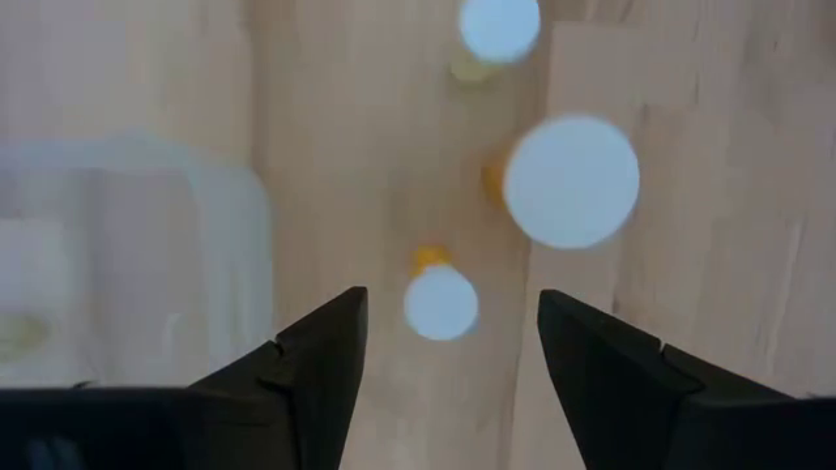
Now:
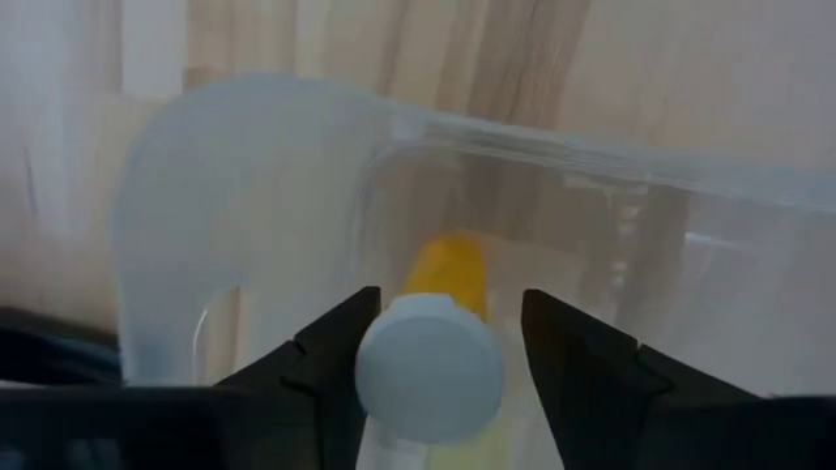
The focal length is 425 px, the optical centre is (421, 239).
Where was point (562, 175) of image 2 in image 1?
[15, 170]
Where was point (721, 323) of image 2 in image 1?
[151, 245]
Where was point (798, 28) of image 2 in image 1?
[114, 69]
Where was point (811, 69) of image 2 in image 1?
[131, 90]
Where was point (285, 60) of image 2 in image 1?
out of view
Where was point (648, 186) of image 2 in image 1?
[70, 168]
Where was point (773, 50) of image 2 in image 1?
[106, 81]
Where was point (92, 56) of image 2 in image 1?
out of view
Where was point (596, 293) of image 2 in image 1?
[68, 241]
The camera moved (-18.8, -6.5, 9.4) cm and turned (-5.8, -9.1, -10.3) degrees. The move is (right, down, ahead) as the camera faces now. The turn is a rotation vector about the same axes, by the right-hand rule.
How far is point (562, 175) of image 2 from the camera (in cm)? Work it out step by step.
Same point in image 1: (15, 170)
Lens distortion: small
Corrected for the turn = (15, 170) rotated by (5.8, 9.1, 10.3) degrees = (139, 77)
Shift in x = 139 - 562 = -423 px
Pixels from centre = 139 - 421 = -282 px
Depth = (focal length * move right - pixels from centre * move ahead) / shift = (425 * (-18.8) - (-282) * 9.4) / (-423) = (-7990 - (-2650.8)) / (-423) = -5339.2 / (-423) = 12.6 cm
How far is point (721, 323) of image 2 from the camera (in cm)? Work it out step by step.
Same point in image 1: (151, 245)
Lens distortion: small
Corrected for the turn = (151, 245) rotated by (5.8, 9.1, 10.3) degrees = (242, 164)
Shift in x = 242 - 721 = -479 px
Pixels from centre = 242 - 421 = -179 px
Depth = (focal length * move right - pixels from centre * move ahead) / shift = (425 * (-18.8) - (-179) * 9.4) / (-479) = (-7990 - (-1682.6)) / (-479) = -6307.4 / (-479) = 13.2 cm
